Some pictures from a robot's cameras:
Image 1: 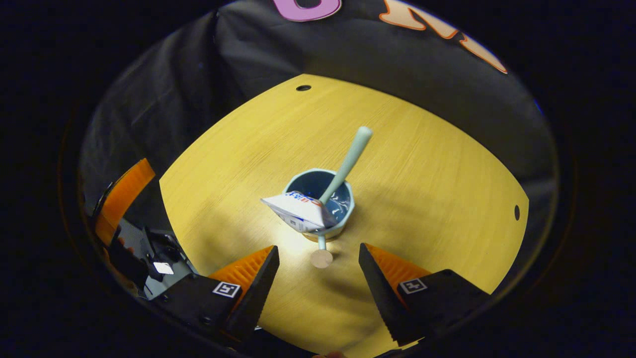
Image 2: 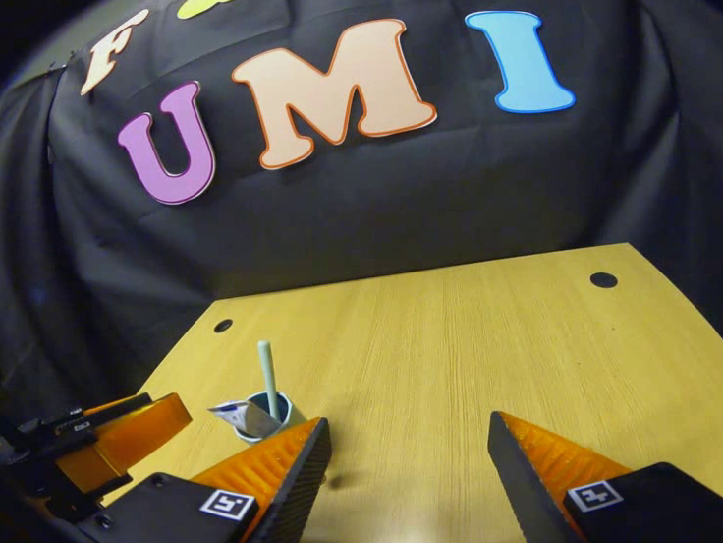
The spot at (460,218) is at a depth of 0.570 m.
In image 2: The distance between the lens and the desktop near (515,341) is 0.404 m.
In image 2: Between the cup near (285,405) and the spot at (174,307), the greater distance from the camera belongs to the spot at (174,307).
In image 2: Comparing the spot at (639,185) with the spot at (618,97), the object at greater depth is the spot at (639,185).
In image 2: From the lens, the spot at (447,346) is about 0.443 m away.
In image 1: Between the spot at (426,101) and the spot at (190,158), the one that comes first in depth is the spot at (426,101).
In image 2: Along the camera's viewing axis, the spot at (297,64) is 0.460 m out.
